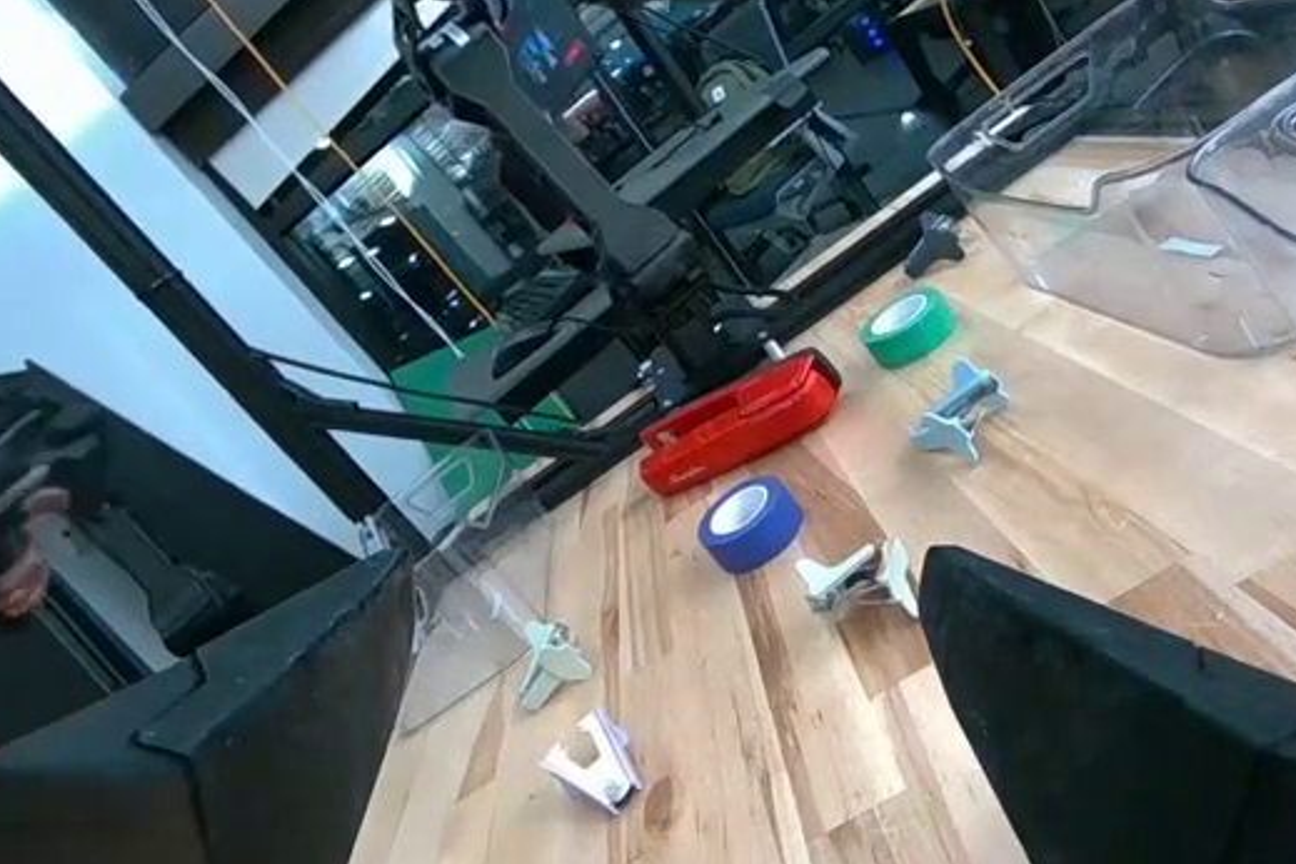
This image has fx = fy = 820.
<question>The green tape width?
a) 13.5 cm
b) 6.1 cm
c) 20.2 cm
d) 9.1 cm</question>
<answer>b) 6.1 cm</answer>
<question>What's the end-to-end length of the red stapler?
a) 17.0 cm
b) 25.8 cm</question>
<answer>a) 17.0 cm</answer>
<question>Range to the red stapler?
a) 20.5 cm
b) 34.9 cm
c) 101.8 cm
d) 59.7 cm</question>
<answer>d) 59.7 cm</answer>
